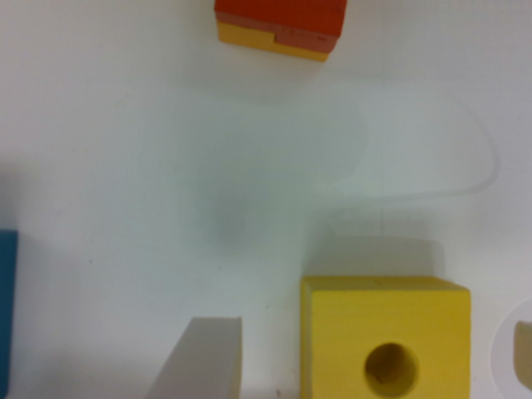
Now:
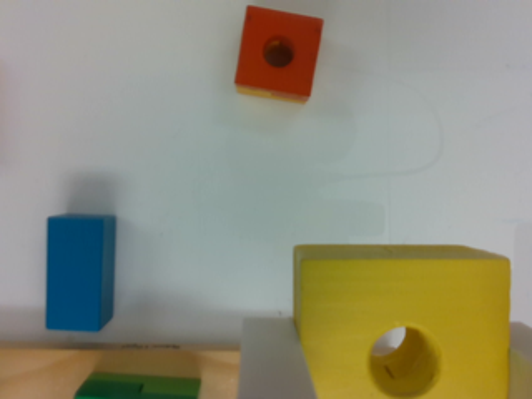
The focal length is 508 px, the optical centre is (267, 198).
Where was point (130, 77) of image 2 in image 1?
[50, 9]
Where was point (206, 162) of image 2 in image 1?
[168, 147]
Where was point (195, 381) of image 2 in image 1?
out of view
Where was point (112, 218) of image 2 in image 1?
[12, 235]
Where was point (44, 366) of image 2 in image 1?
out of view
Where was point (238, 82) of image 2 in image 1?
[221, 10]
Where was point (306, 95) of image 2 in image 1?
[334, 36]
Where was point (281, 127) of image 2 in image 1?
[287, 96]
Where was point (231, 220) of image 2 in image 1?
[205, 240]
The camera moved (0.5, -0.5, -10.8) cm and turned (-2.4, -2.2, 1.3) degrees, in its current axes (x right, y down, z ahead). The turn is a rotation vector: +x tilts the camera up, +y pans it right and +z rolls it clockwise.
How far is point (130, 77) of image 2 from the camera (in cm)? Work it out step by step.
Same point in image 1: (50, 9)
Lens distortion: small
Without the rotation = (50, 9) rotated by (2.4, 2.2, -1.3) degrees = (65, -8)
Shift in y = -8 - 77 = -85 px
Pixels from centre = -8 - 198 = -206 px
Depth = (focal length * move down - pixels from centre * move ahead) / shift = (508 * (-0.5) - (-206) * (-10.8)) / (-85) = (-254 - 2224.8) / (-85) = -2478.8 / (-85) = 29.2 cm
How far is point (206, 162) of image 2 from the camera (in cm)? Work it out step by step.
Same point in image 1: (168, 147)
Lens distortion: small
Without the rotation = (168, 147) rotated by (2.4, 2.2, -1.3) degrees = (186, 128)
Shift in y = 128 - 162 = -34 px
Pixels from centre = 128 - 198 = -70 px
Depth = (focal length * move down - pixels from centre * move ahead) / shift = (508 * (-0.5) - (-70) * (-10.8)) / (-34) = (-254 - 756) / (-34) = -1010 / (-34) = 29.7 cm
